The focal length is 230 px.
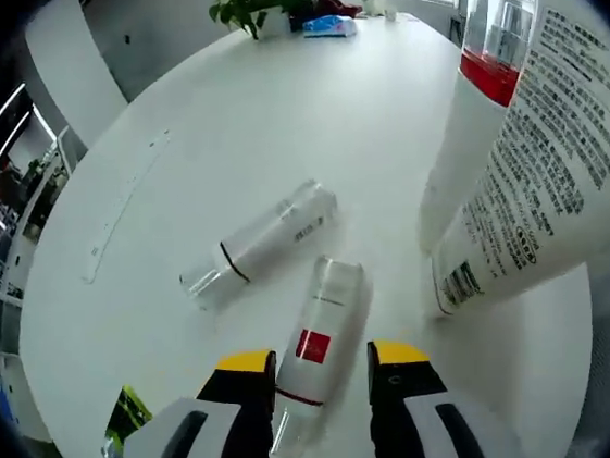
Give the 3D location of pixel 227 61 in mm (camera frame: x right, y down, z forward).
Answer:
(-230, -485, 512)

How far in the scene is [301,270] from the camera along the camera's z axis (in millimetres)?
160

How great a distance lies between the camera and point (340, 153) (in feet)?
0.697

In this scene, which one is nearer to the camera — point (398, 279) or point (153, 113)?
point (398, 279)

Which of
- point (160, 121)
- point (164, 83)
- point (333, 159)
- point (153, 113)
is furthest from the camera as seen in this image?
point (164, 83)

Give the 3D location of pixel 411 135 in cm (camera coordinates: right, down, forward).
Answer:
(11.1, -10.1, 21.3)

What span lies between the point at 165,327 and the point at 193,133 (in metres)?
0.271

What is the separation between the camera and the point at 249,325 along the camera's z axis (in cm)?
14.6

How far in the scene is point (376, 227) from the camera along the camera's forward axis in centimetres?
16.6

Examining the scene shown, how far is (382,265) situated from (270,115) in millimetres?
234

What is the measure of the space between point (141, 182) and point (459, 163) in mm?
355

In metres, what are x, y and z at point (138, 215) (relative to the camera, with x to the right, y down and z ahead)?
(-0.205, -0.018, 0.230)

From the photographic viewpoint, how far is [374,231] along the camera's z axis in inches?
6.49

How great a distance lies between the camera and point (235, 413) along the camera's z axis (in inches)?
2.04

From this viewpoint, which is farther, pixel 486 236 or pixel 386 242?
pixel 386 242

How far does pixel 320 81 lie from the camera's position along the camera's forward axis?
312 millimetres

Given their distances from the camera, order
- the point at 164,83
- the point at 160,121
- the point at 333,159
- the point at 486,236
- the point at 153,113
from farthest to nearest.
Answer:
1. the point at 164,83
2. the point at 153,113
3. the point at 160,121
4. the point at 333,159
5. the point at 486,236

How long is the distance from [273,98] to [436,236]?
29.3 cm

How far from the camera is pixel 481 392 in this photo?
0.089 metres

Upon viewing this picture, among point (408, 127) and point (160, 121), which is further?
point (160, 121)

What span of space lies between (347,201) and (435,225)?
2.99 inches

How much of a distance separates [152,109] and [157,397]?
61.6 centimetres

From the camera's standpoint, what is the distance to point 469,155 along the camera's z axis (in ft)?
0.246
